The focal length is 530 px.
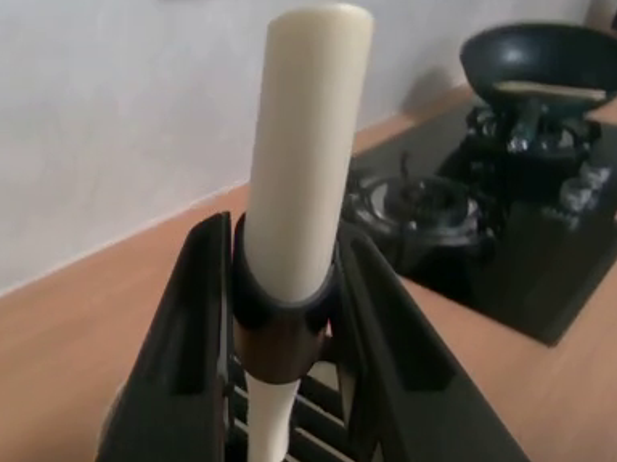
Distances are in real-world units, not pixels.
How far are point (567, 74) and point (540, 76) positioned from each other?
0.129ft

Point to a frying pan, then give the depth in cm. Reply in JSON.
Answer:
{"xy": [547, 61], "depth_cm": 95.1}

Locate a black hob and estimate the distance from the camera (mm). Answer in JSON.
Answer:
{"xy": [516, 206], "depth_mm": 729}

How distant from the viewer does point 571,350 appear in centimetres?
52.0

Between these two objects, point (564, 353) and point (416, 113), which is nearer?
point (564, 353)

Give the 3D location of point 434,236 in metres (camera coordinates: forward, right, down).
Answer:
(0.652, 0.145, 0.008)

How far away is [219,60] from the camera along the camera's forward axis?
0.74 m

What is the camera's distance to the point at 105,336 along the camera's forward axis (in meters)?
0.52

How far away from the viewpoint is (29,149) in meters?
0.56

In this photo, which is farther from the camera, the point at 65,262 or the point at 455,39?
the point at 455,39

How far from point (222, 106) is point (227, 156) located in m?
0.08

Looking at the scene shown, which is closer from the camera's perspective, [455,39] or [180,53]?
[180,53]

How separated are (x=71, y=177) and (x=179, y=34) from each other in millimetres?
227

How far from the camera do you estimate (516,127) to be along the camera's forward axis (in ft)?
2.54

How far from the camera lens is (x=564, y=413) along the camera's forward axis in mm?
459

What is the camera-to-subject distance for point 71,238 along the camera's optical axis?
2.108ft

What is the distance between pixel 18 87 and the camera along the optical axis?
52.3 centimetres

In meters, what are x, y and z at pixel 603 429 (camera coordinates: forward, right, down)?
(0.450, 0.234, 0.160)

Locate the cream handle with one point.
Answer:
[307, 141]

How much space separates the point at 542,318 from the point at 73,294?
49.7 centimetres
